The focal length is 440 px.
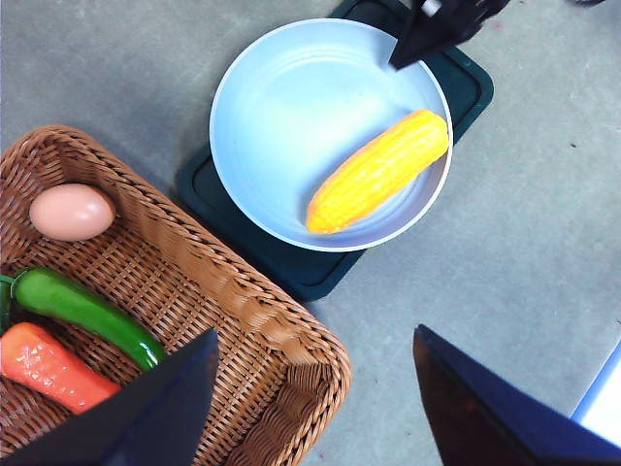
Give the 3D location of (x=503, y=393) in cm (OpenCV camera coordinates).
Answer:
(3.5, 3.0, 8.4)

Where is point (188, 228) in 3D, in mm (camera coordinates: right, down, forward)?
(-93, -4, 316)

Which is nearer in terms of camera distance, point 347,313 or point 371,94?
point 347,313

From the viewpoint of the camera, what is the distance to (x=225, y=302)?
34.5 cm

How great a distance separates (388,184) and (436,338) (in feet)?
0.82

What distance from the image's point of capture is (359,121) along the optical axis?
0.40 metres

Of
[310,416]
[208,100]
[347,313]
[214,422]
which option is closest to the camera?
[310,416]

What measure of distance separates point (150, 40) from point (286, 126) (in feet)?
0.50

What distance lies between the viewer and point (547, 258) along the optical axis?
1.279ft

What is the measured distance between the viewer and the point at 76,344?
1.139ft

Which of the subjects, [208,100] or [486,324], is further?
[208,100]

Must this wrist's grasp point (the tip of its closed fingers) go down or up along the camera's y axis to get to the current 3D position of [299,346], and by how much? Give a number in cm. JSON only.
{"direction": "down", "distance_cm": 5.3}

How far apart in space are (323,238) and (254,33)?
210 millimetres

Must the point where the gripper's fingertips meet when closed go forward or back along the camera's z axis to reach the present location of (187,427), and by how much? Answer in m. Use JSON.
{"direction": "back", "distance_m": 0.023}

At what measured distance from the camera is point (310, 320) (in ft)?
1.01

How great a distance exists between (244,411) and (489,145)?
314mm

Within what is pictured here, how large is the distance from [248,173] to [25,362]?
0.21 meters

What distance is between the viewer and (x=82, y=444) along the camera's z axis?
0.07 metres

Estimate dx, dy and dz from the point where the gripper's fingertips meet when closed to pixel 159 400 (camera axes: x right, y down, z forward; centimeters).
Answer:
(-3.2, 0.3, -3.7)

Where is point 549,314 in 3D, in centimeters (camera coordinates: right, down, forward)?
(19.9, 6.9, 38.1)

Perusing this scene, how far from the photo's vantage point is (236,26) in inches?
16.43

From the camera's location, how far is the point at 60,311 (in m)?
0.32

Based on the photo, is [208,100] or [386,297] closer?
[386,297]

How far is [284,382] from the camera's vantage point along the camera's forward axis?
351 millimetres

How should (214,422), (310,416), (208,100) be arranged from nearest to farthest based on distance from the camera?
(310,416) < (214,422) < (208,100)

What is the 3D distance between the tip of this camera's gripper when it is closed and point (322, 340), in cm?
18.7

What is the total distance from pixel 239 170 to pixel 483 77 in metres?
0.24
